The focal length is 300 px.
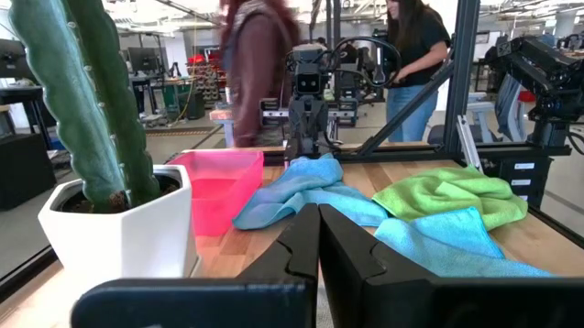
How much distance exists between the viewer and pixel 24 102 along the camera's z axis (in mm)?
3335

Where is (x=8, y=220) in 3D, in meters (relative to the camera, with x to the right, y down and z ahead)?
(-2.261, 0.451, 2.365)

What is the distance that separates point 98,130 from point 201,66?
4.577 meters

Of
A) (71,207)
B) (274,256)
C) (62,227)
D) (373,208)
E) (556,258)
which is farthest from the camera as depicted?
(373,208)

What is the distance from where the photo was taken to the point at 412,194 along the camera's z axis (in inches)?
20.41

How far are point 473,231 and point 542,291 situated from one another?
431 mm

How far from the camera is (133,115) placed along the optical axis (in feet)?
0.932

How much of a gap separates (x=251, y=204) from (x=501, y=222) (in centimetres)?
39.8

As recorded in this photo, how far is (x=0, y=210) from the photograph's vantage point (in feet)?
8.171

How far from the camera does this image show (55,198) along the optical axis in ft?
0.945

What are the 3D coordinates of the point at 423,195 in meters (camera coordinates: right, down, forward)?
(0.223, 0.054, 0.500)

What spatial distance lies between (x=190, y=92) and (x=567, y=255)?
4.672 m

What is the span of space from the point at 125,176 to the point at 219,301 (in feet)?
0.949

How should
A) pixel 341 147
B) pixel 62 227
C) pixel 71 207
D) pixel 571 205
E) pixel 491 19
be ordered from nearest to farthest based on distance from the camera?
pixel 62 227
pixel 71 207
pixel 341 147
pixel 571 205
pixel 491 19

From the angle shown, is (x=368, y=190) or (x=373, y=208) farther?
(x=368, y=190)

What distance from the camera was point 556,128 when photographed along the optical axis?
26.47 inches

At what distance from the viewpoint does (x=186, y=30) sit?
4.373 meters

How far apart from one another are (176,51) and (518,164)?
4698 mm

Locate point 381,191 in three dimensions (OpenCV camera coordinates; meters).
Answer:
(0.165, 0.051, 0.542)

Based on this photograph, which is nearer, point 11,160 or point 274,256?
point 274,256

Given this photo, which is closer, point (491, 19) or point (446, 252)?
point (446, 252)

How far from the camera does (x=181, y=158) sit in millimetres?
657

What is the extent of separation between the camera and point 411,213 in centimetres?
46.9
